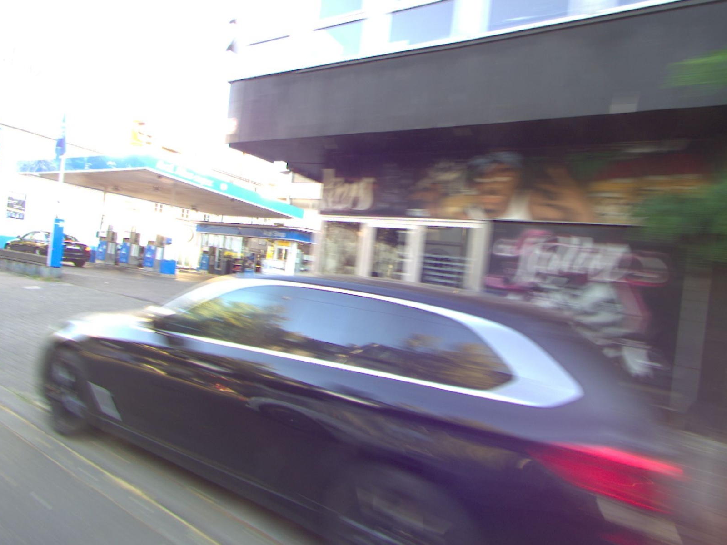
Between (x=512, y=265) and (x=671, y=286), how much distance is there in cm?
199

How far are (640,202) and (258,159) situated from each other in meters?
7.08

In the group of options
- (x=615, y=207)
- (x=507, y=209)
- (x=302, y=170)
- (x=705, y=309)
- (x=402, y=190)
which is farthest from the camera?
(x=302, y=170)

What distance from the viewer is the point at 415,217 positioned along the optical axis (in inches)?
301

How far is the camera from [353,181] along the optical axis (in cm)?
842

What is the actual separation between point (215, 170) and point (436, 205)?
151ft

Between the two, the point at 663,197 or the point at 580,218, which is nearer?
the point at 663,197

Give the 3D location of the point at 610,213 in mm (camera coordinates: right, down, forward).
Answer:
(3359, -765, 5968)

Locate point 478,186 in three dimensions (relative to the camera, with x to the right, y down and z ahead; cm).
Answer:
(182, -130, 707)

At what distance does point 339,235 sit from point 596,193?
16.8 feet

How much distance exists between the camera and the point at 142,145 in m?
38.7

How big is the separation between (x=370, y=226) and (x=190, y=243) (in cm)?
3518

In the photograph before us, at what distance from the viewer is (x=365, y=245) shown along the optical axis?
8188 mm

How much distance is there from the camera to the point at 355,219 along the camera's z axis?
833cm

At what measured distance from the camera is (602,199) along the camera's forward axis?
19.9 feet

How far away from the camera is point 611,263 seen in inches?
229

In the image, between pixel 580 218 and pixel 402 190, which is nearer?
pixel 580 218

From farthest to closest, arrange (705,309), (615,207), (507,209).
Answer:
(507,209), (615,207), (705,309)

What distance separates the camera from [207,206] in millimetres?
26330

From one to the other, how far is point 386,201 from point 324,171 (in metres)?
1.60

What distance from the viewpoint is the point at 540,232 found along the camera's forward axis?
6357 millimetres

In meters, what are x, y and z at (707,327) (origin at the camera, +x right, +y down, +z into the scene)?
(4.11, 0.63, 5.17)

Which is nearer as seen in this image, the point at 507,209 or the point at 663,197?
the point at 663,197
